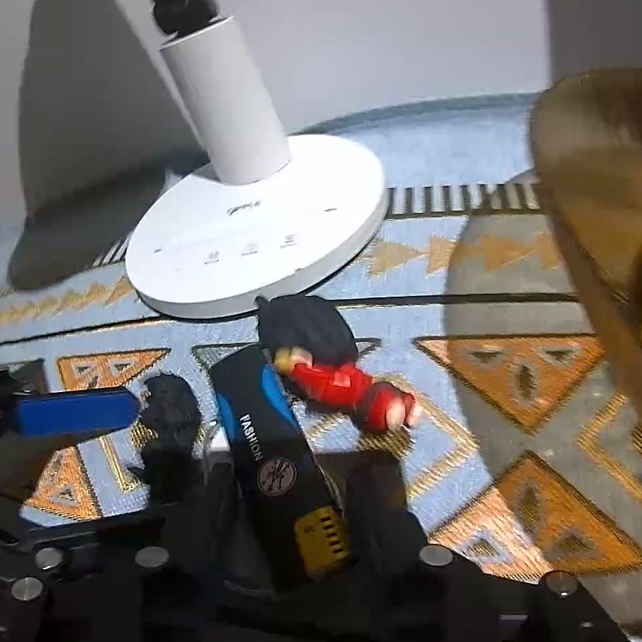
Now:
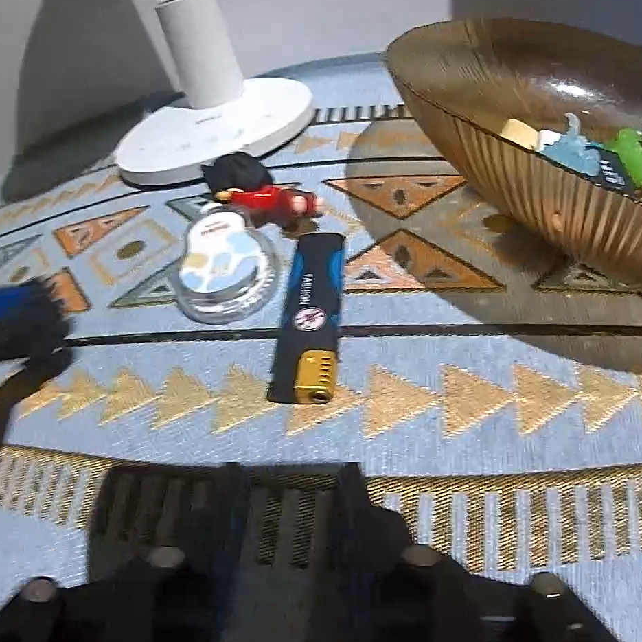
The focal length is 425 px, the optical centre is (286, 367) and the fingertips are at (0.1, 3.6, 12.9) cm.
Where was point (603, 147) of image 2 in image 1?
out of view
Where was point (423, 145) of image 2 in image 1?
[546, 269]
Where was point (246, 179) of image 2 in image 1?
[318, 347]
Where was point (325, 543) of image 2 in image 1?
out of view
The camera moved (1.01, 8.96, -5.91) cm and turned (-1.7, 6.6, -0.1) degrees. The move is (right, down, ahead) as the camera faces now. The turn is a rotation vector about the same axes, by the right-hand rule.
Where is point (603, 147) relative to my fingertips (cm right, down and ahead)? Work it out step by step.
In image 1: out of view, so can't triangulate
Estimated depth ≈ 17.5 cm
Right of the camera ≈ 19.0 cm
Down from the camera ≈ -13.2 cm
Offset = (right, down, depth) - fingertips = (19.0, -13.2, 17.5) - (0.1, 3.6, 12.9) = (18.9, -16.8, 4.6) cm
If I closed now, would that point be between the fingertips? no
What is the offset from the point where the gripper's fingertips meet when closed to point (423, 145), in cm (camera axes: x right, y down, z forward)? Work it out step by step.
In image 1: (546, 269)
Lens distortion: too large to triangulate
Estimated depth ≈ 22.6 cm
Right of the camera ≈ 8.4 cm
Down from the camera ≈ -13.6 cm
Offset = (right, down, depth) - fingertips = (8.4, -13.6, 22.6) - (0.1, 3.6, 12.9) = (8.3, -17.2, 9.7) cm
If I closed now, would that point be between the fingertips? no
